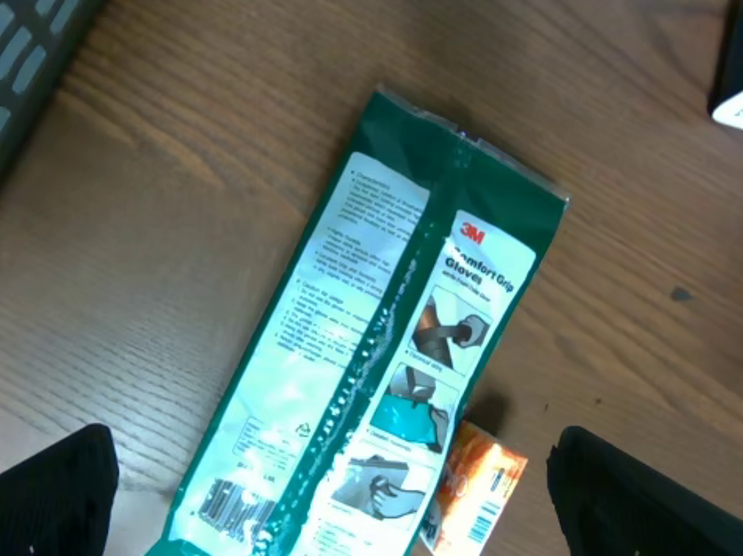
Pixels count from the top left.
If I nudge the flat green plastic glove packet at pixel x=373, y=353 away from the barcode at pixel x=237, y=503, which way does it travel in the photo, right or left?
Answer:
Right.
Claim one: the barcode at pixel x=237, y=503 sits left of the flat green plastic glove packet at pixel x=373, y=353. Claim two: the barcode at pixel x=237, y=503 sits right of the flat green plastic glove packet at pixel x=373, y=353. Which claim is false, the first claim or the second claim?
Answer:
The second claim.
